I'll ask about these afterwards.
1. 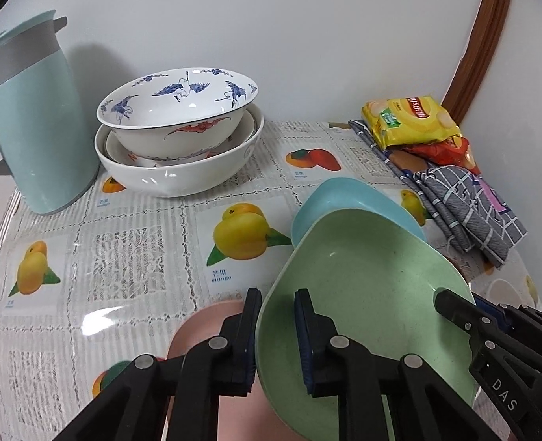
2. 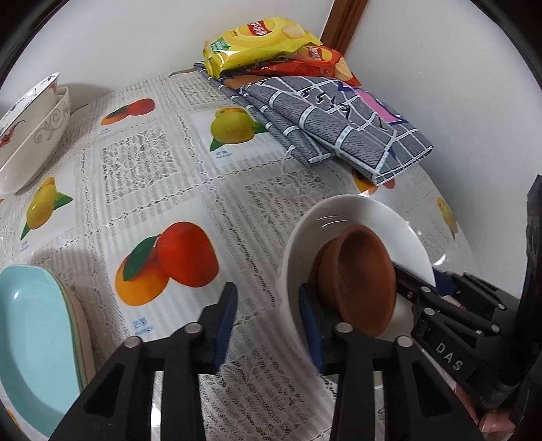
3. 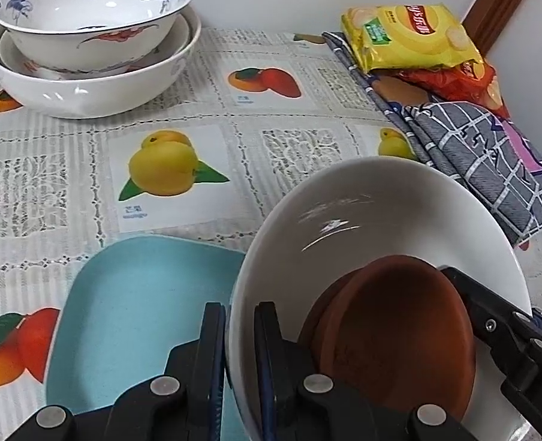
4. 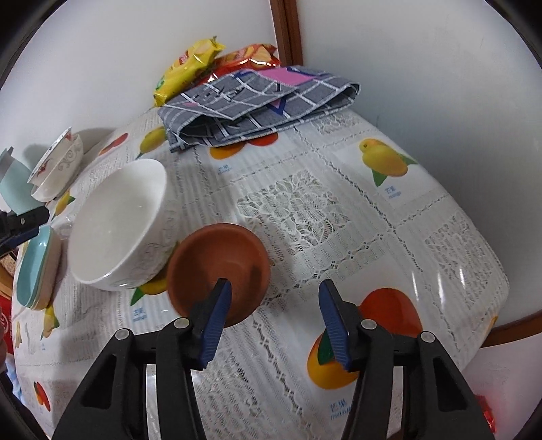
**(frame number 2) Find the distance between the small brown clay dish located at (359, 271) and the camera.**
~12.8cm

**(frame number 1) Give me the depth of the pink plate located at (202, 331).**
~15.2cm

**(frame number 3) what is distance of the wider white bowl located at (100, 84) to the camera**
~22.4cm

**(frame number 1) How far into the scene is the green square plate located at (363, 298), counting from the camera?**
~14.7cm

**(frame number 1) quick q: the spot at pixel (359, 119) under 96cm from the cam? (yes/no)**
Yes

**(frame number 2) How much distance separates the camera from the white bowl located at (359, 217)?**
~13.8cm

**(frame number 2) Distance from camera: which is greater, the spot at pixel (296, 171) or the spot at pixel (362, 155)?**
The spot at pixel (296, 171)

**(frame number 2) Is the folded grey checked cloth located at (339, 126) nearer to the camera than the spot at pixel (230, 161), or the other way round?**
The folded grey checked cloth located at (339, 126)

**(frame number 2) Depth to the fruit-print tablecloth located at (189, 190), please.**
~17.1cm

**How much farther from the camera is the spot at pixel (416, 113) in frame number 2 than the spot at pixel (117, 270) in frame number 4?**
21.9cm

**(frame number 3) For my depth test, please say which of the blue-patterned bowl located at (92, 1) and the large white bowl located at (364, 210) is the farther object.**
The blue-patterned bowl

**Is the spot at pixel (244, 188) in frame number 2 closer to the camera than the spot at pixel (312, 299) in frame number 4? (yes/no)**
No

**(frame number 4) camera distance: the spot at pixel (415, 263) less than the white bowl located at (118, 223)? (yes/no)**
Yes

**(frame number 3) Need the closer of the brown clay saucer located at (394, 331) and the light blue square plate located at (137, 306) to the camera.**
The brown clay saucer

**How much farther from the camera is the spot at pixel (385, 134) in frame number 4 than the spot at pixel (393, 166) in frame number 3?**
22.3cm

